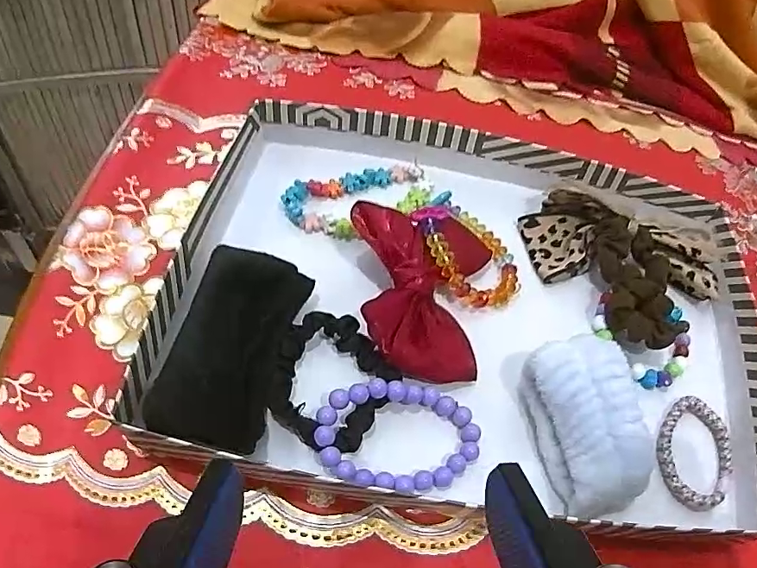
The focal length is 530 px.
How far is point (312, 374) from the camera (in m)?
0.263
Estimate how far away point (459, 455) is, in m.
0.241
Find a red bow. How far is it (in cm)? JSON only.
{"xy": [419, 338], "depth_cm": 25.5}
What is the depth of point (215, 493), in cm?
10.4
